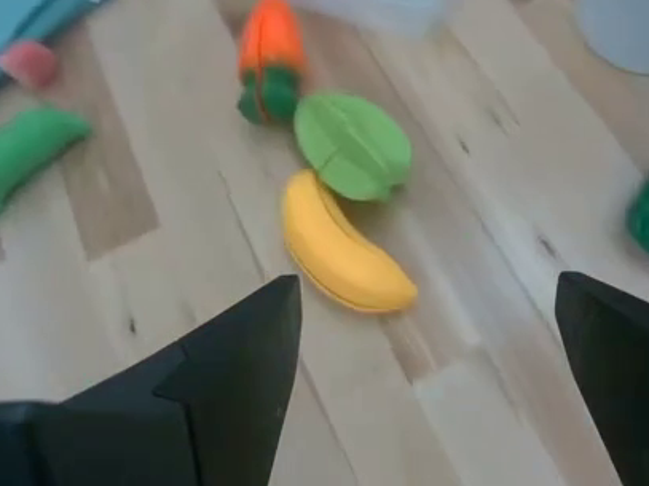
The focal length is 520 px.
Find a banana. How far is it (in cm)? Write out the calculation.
Position in the image: (350, 266)
Edge pixels: (285, 196), (389, 310)
Size in pixels = √((389 - 285)² + (310 - 196)²) = 154 px
Actual size ≈ 8.1 cm
Depth = focal length × actual size / size in pixels = 520 × 8.1 / 154 = 27.4 cm
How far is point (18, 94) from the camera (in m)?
0.346
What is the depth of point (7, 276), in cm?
29.9
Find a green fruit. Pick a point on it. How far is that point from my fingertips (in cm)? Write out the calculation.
Where the fingertips would meet: pixel (433, 292), depth ≈ 10.9 cm
Green fruit: pixel (353, 142), depth ≈ 27.8 cm
Forward = object depth - fingertip depth = 27.8 - 10.9 = 16.9 cm
Right of the fingertips ≈ -2.6 cm
Down from the fingertips ≈ -5.1 cm
Straight-line distance = √(forward² + right² + down²) = √(16.9² + (-2.6)² + (-5.1)²) = 17.8 cm
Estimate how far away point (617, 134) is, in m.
0.310
